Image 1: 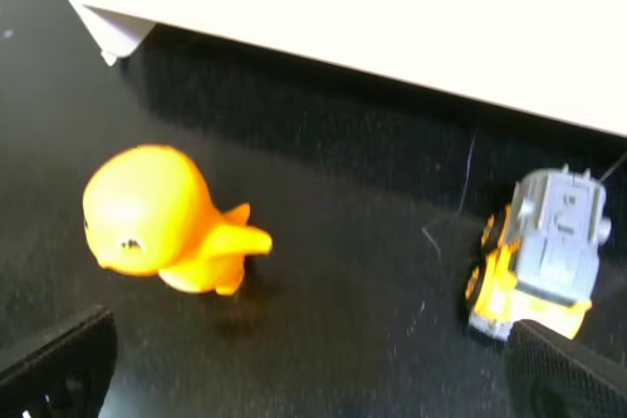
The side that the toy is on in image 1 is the left.
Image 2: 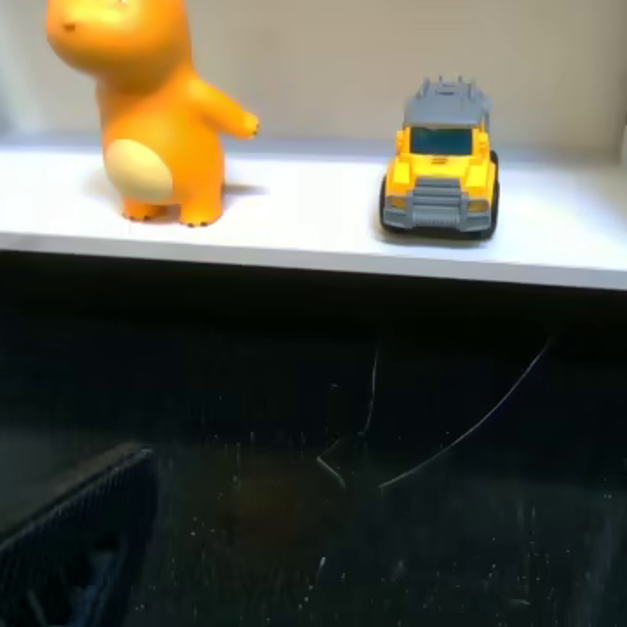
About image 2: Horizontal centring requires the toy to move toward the left.
